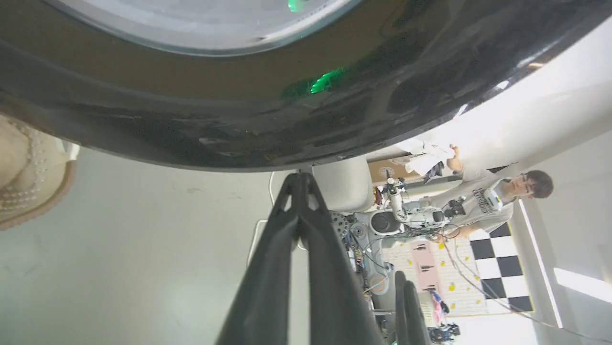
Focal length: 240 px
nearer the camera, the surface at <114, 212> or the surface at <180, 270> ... the surface at <114, 212>
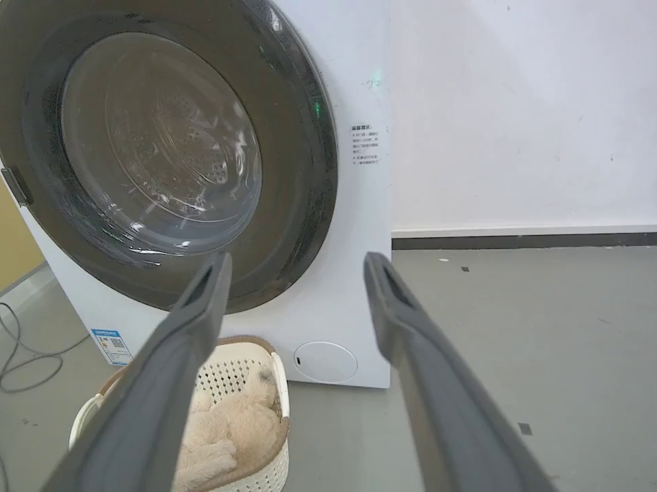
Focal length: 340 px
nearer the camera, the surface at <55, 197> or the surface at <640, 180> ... the surface at <55, 197>
